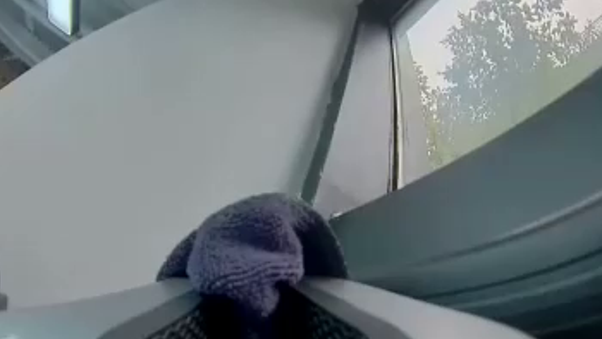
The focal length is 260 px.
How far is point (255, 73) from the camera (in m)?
0.326
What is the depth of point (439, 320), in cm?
5.7
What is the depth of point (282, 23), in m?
0.441
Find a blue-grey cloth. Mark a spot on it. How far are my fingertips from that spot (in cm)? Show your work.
Where the fingertips would meet: pixel (247, 268), depth ≈ 10.7 cm
Blue-grey cloth: pixel (255, 248), depth ≈ 8.3 cm
Ahead = object depth - fingertip depth = 8.3 - 10.7 = -2.4 cm
Right of the fingertips ≈ 0.4 cm
Down from the fingertips ≈ -1.9 cm
Total distance = sqrt(ahead^2 + right^2 + down^2) = sqrt((-2.4)^2 + 0.4^2 + (-1.9)^2) = 3.1 cm
